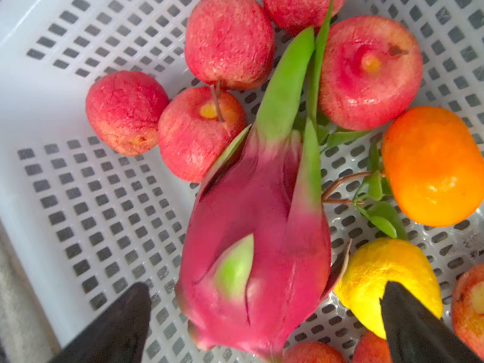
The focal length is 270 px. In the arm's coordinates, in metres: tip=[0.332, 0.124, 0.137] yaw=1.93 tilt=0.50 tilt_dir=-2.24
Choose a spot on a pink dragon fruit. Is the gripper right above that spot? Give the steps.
Pink dragon fruit: pixel (257, 278)
Where the gripper would land: (279, 259)
Gap right in the picture ≈ -0.009 m
Gap up in the picture ≈ -0.007 m
Picture right, in the arm's axes = (cos(yaw), sin(yaw)) = (cos(1.93), sin(1.93)) = (-0.352, 0.936)
Picture up, in the arm's axes = (-sin(yaw), cos(yaw)) = (-0.936, -0.352)
Move = gap right · picture right + gap up · picture up = -0.009 · (-0.352, 0.936) + (-0.007) · (-0.936, -0.352) = (0.010, -0.006) m
New position = tip + move = (0.332, 0.124) + (0.010, -0.006) = (0.342, 0.118) m
Length of the move = √(0.010² + (-0.006)²) = 0.012 m
Lined up (within 0.02 m)? 0.012 < 0.02, so yes
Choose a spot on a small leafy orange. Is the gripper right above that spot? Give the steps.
Small leafy orange: pixel (432, 156)
Where the gripper would land: (279, 259)
Gap right in the picture ≈ 0.069 m
Gap up in the picture ≈ 0.042 m
Picture right, in the arm's axes = (cos(yaw), sin(yaw)) = (cos(1.93), sin(1.93)) = (-0.352, 0.936)
Picture up, in the arm's axes = (-sin(yaw), cos(yaw)) = (-0.936, -0.352)
Move = gap right · picture right + gap up · picture up = 0.069 · (-0.352, 0.936) + 0.042 · (-0.936, -0.352) = (-0.064, 0.050) m
New position = tip + move = (0.332, 0.124) + (-0.064, 0.050) = (0.268, 0.174) m
Length of the move = √((-0.064)² + 0.050²) = 0.081 m
Lined up (within 0.02 m)? 0.081 ≥ 0.02, so no
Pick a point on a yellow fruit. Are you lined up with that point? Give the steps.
Yellow fruit: pixel (389, 260)
Where the gripper would land: (279, 259)
Gap right in the picture ≈ 0.054 m
Gap up in the picture ≈ -0.014 m
Picture right, in the arm's axes = (cos(yaw), sin(yaw)) = (cos(1.93), sin(1.93)) = (-0.352, 0.936)
Picture up, in the arm's axes = (-sin(yaw), cos(yaw)) = (-0.936, -0.352)
Move = gap right · picture right + gap up · picture up = 0.054 · (-0.352, 0.936) + (-0.014) · (-0.936, -0.352) = (-0.006, 0.055) m
New position = tip + move = (0.332, 0.124) + (-0.006, 0.055) = (0.326, 0.179) m
Length of the move = √((-0.006)² + 0.055²) = 0.055 m
Lined up (within 0.02 m)? 0.055 ≥ 0.02, so no
